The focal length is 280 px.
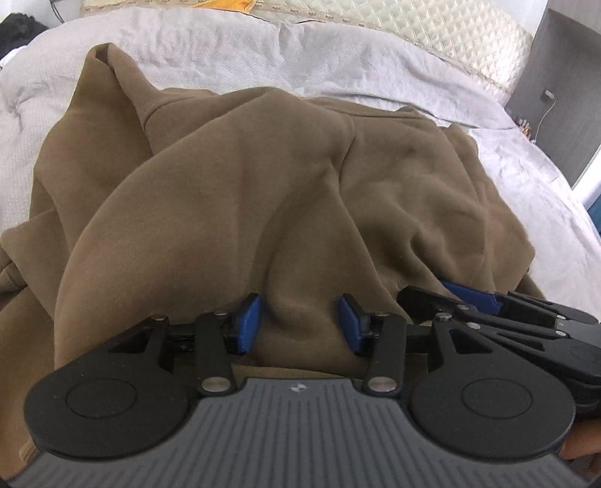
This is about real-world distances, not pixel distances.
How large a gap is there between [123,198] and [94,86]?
0.629ft

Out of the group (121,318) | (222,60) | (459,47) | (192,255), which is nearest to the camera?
(121,318)

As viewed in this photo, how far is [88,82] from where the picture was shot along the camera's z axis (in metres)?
0.18

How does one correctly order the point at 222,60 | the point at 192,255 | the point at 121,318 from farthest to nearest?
the point at 222,60, the point at 192,255, the point at 121,318

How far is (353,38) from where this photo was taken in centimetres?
52.1

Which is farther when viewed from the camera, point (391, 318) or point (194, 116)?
point (194, 116)

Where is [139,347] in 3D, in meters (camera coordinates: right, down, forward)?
(-0.056, 0.039, 0.080)

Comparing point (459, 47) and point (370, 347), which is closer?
point (370, 347)

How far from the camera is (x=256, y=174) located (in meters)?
0.14

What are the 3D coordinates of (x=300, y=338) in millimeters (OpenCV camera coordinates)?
(0, 48, 126)

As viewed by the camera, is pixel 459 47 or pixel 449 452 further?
pixel 459 47

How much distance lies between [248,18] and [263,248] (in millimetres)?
638

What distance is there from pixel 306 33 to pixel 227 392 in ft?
2.22

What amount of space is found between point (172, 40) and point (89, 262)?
588 millimetres

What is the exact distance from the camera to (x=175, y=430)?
4.3cm

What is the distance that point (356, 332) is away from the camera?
105 millimetres

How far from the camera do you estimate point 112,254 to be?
0.302 ft

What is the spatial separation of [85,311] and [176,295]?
0.04 m

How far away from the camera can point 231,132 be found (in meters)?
0.13

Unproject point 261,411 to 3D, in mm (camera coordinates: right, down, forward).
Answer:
(-9, 38, 52)

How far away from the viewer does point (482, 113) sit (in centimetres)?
68.7

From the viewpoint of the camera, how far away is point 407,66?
577 millimetres

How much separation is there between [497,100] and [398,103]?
94.9cm
